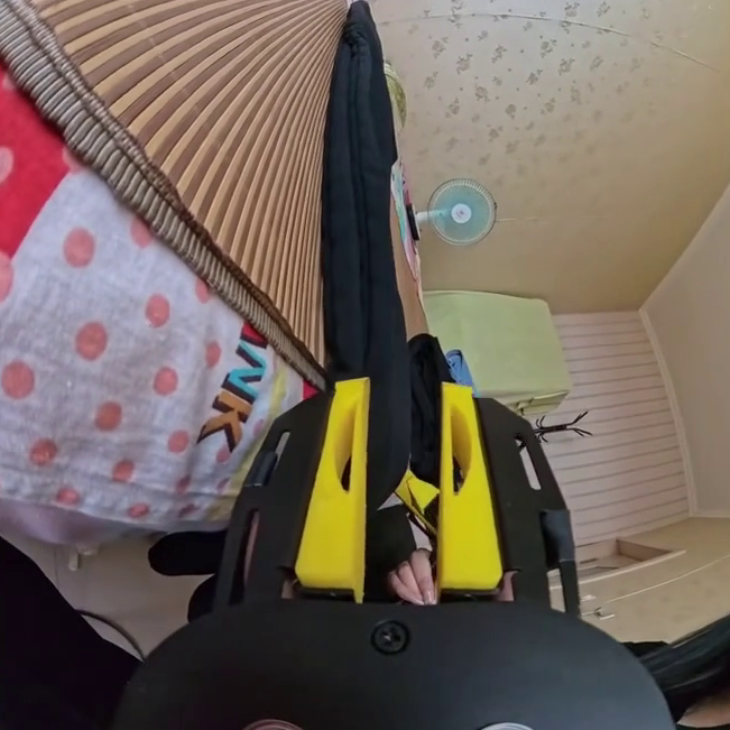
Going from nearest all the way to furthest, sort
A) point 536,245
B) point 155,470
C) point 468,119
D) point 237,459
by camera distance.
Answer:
point 155,470
point 237,459
point 468,119
point 536,245

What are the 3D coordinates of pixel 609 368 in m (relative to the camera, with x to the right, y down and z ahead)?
(2.583, -0.017, 2.722)

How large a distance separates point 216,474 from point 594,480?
3.402 metres

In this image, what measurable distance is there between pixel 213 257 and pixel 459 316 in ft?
9.075

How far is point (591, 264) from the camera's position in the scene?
2.316 metres

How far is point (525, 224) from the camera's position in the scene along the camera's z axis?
81.68 inches

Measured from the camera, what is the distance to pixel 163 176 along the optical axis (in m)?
0.100

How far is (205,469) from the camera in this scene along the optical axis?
0.152 metres

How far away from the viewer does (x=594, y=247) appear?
84.41 inches

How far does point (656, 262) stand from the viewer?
84.13 inches

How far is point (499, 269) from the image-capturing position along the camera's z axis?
2.536 metres

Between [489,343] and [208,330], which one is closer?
[208,330]

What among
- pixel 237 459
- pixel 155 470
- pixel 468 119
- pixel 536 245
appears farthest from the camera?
pixel 536 245

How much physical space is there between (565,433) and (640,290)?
179.6cm

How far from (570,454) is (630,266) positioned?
1.942 meters

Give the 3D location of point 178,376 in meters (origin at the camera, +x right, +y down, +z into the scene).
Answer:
(-0.081, 0.003, 0.126)

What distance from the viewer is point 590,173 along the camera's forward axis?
62.19 inches

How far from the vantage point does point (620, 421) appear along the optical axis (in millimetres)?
2527

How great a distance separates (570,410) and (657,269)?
175.4 cm

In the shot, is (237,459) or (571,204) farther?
(571,204)

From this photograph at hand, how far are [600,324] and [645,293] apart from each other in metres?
0.652

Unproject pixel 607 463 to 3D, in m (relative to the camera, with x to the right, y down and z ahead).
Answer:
(2.390, 0.948, 2.436)
